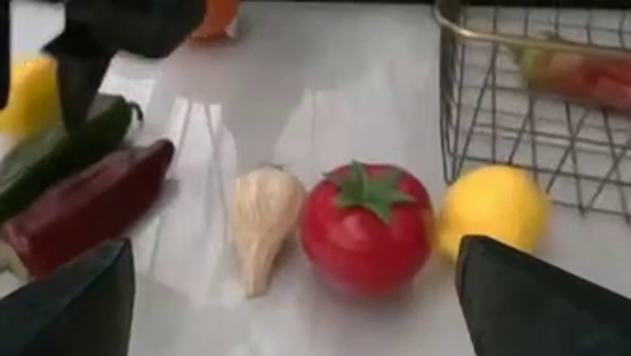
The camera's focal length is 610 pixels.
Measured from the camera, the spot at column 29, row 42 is 19.7 inches away.
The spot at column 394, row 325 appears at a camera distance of 12.7 inches.
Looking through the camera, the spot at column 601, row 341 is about 2.9 inches away.
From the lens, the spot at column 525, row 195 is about 13.0 inches away.
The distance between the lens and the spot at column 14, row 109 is 15.2 inches.
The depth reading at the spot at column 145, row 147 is 14.7 inches.
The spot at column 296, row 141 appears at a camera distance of 16.7 inches.
